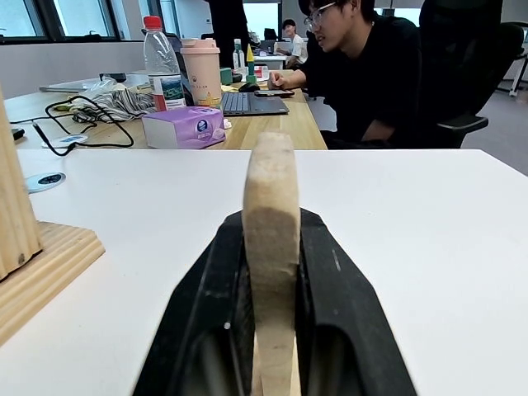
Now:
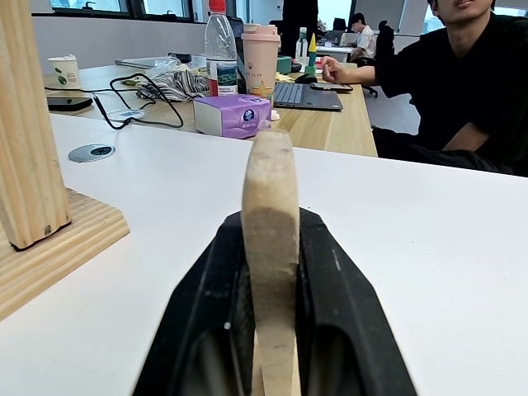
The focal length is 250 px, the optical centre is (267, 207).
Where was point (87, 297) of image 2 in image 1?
[78, 318]
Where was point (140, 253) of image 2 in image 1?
[123, 268]
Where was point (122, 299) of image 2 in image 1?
[116, 312]
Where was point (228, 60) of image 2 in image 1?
[172, 75]
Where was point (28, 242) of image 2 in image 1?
[2, 274]
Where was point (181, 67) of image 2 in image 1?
[118, 86]
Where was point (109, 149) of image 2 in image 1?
[58, 177]
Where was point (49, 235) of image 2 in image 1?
[23, 264]
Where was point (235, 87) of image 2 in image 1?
[183, 100]
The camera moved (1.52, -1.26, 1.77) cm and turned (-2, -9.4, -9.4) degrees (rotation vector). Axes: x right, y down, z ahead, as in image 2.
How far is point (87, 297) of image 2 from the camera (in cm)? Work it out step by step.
In image 1: (78, 318)
Lens distortion: small
Corrected for the turn = (78, 318) rotated by (2, 9.4, 9.4) degrees = (125, 272)
Shift in x = 125 - 87 = 38 px
Pixels from centre = 125 - 267 = -142 px
Depth = (focal length * move right - pixels from centre * move ahead) / shift = (250 * 1.52 - (-142) * 1.77) / 38 = (380 - (-251.34)) / 38 = 631.34 / 38 = 16.6 cm
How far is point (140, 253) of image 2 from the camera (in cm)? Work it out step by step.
In image 1: (123, 268)
Lens distortion: small
Corrected for the turn = (123, 268) rotated by (2, 9.4, 9.4) degrees = (167, 235)
Shift in x = 167 - 140 = 27 px
Pixels from centre = 167 - 267 = -100 px
Depth = (focal length * move right - pixels from centre * move ahead) / shift = (250 * 1.52 - (-100) * 1.77) / 27 = (380 - (-177)) / 27 = 557 / 27 = 20.6 cm
